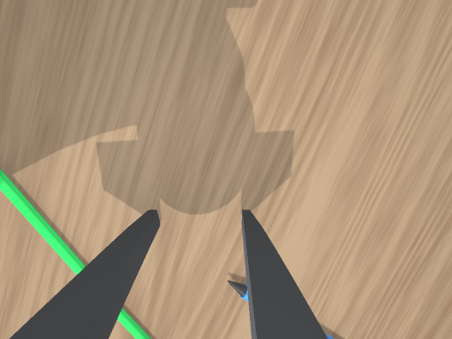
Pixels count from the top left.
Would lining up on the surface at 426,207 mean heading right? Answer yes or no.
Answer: Yes.
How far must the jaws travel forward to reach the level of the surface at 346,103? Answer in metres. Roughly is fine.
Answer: 0.04m.
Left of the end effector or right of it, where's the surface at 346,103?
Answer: Right.
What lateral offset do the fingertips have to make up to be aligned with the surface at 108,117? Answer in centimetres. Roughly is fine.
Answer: 6cm to the left.
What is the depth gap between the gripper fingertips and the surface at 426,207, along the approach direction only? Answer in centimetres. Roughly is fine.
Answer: 2cm.
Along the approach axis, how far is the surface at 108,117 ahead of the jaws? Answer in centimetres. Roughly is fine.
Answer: 2cm.
